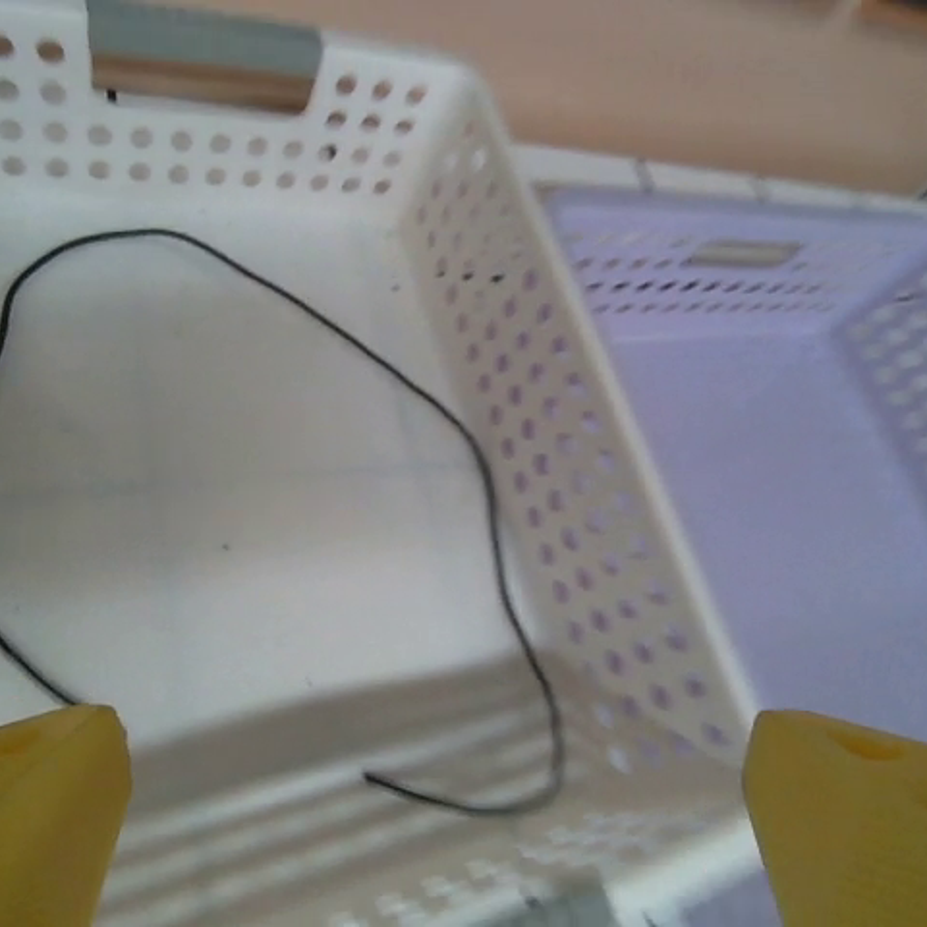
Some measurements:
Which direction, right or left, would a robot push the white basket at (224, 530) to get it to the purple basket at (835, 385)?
right

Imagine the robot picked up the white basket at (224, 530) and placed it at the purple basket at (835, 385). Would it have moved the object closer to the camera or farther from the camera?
farther

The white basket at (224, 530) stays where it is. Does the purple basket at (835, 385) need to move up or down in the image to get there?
down

